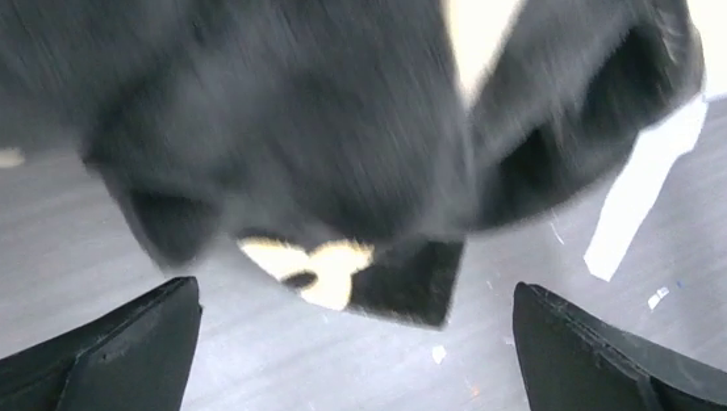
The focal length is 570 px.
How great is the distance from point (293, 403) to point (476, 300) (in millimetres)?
159

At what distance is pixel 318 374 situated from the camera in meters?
0.39

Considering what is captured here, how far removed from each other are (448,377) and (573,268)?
0.14 metres

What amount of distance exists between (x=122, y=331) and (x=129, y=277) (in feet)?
0.86

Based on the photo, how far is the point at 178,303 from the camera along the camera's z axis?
0.425ft

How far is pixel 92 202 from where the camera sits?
33.4 centimetres

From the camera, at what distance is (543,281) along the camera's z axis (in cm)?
46.5

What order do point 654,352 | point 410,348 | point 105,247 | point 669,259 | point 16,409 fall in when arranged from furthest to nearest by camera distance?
1. point 669,259
2. point 410,348
3. point 105,247
4. point 654,352
5. point 16,409

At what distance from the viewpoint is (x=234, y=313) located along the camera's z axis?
36.7cm

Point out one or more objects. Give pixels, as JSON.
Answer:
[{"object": "pillowcase", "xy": [306, 100]}]

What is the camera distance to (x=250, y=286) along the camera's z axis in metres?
0.37

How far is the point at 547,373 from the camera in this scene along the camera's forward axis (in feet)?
0.39

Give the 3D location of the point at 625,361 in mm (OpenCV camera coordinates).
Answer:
(41, 24, 87)

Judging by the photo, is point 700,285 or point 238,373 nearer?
point 238,373

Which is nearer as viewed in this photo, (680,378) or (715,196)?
(680,378)

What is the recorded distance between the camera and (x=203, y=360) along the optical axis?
36.0cm

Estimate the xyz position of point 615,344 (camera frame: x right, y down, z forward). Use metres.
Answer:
(0.043, 0.024, 0.095)
